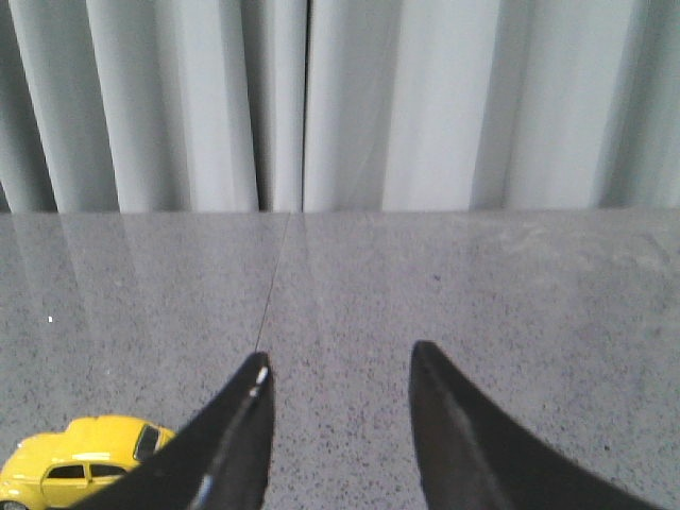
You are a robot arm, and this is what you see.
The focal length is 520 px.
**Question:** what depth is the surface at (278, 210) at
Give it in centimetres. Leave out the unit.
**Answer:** 70.9

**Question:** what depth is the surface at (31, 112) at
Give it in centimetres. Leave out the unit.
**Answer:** 69.3

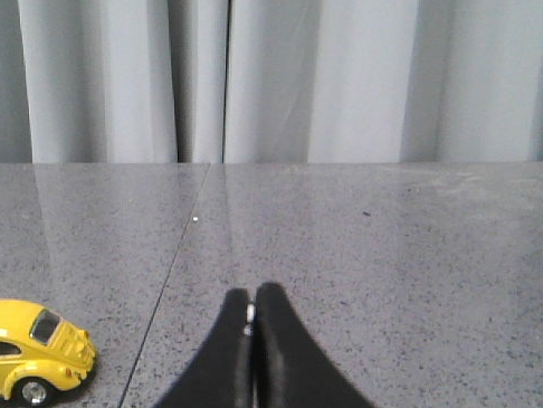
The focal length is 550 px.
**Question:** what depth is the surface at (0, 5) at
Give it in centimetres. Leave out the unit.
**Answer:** 67.8

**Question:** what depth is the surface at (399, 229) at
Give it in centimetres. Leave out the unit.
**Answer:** 49.1

